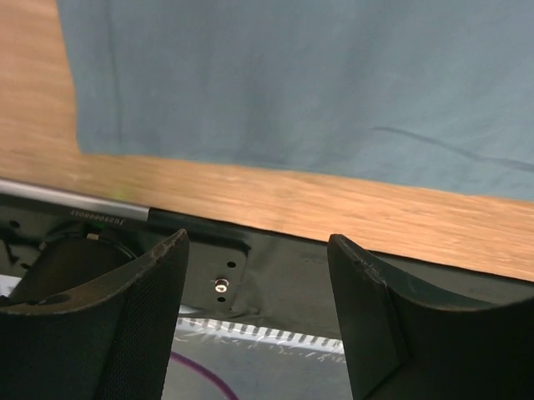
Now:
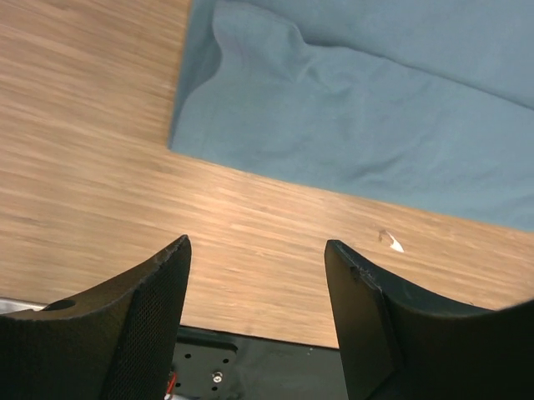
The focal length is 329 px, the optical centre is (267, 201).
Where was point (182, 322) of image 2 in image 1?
[160, 202]
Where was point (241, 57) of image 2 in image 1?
out of view
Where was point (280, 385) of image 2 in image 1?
[317, 301]
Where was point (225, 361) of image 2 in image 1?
[231, 264]
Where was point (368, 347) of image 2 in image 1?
on the gripper
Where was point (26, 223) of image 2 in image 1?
out of view
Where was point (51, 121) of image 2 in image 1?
out of view
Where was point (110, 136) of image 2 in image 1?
out of view
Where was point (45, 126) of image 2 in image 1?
out of view
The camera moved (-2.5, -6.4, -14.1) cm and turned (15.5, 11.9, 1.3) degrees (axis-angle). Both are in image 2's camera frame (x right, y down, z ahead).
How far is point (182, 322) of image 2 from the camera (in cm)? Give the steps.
Match in image 1: (160, 202)
Lens distortion: small
Without the rotation = (160, 202) rotated by (-15.5, -11.9, -1.3) degrees = (72, 302)
Parallax in x = 72 - 182 = -110 px
Pixels from centre = 72 - 267 = -195 px
Depth = (focal length * move right - pixels from centre * move ahead) / parallax = (329 * (-2.5) - (-195) * (-14.1)) / (-110) = (-822.5 - 2749.5) / (-110) = -3572 / (-110) = 32.5 cm
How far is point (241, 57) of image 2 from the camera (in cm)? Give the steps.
Match in image 1: out of view, so can't triangulate
Depth by eye ≈ 24.7 cm
